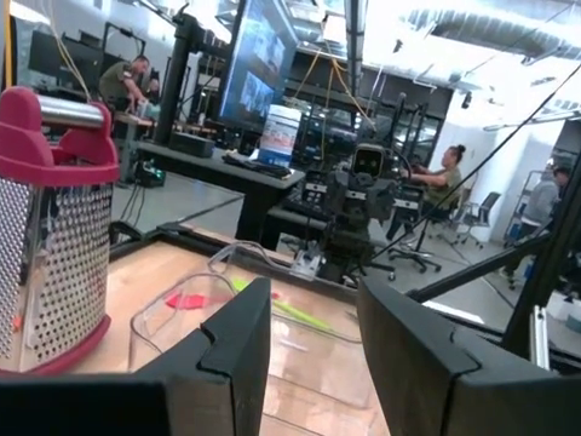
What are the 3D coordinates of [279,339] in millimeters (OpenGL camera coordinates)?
(-17, -171, -549)

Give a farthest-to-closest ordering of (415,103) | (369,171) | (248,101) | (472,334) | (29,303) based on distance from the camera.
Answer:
1. (415,103)
2. (248,101)
3. (369,171)
4. (29,303)
5. (472,334)

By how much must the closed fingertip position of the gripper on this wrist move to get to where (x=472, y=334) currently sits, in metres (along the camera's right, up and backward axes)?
(0.028, -0.001, 0.037)

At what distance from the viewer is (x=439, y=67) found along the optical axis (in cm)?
523.9

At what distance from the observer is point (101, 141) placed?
1.291ft

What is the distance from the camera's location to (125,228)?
28.98 inches

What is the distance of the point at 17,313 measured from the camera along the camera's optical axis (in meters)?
0.32

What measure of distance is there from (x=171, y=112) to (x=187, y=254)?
0.61 m

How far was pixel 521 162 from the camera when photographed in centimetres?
543.1

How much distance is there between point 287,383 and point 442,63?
5.62m

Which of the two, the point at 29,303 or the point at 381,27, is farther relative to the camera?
the point at 381,27

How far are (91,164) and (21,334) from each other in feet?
0.57

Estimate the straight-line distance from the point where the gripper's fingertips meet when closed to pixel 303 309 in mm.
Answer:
583

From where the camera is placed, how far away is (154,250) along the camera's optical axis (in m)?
0.75

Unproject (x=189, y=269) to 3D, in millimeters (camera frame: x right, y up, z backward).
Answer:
(-184, -94, -706)

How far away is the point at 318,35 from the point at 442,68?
1693 millimetres

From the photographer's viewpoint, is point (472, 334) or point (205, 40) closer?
point (472, 334)

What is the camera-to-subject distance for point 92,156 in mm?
396

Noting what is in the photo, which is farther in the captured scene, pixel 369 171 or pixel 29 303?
pixel 369 171

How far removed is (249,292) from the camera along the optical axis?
93 mm

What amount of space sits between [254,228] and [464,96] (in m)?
5.10

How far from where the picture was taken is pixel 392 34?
5022 millimetres

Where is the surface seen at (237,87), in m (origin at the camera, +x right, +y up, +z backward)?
(-0.152, 0.372, -1.121)

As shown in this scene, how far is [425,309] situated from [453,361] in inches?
0.86

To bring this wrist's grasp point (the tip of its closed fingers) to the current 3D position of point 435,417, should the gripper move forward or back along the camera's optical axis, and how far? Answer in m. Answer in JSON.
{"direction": "back", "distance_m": 0.044}

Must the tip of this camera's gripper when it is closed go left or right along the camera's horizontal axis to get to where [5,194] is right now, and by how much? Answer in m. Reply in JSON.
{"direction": "left", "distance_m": 0.234}

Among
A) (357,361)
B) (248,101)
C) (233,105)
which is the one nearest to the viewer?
(357,361)
